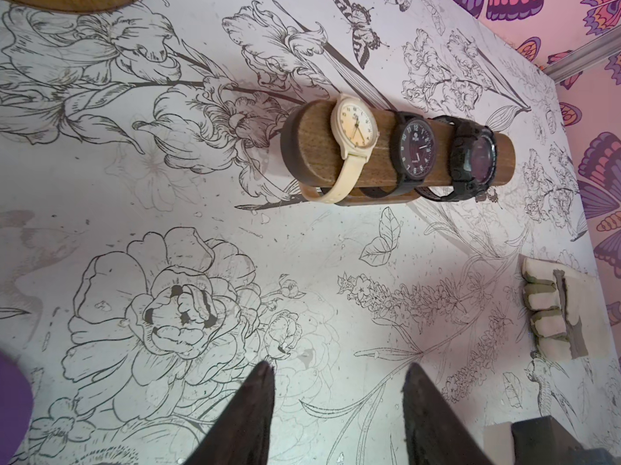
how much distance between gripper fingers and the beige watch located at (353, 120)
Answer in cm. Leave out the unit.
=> 12.9
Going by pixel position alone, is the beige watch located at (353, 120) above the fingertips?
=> yes
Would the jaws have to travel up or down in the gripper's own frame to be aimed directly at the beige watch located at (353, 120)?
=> up
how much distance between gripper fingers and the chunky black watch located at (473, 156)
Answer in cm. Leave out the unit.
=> 19.2
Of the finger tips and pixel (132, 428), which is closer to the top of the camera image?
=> the finger tips
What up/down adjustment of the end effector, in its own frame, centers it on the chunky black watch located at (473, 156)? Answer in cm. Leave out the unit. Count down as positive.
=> -2.1
